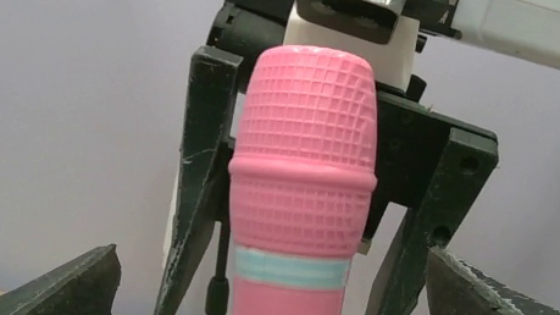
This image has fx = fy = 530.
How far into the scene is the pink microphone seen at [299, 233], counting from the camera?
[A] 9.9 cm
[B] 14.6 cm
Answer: B
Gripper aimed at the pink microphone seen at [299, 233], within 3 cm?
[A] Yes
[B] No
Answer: A
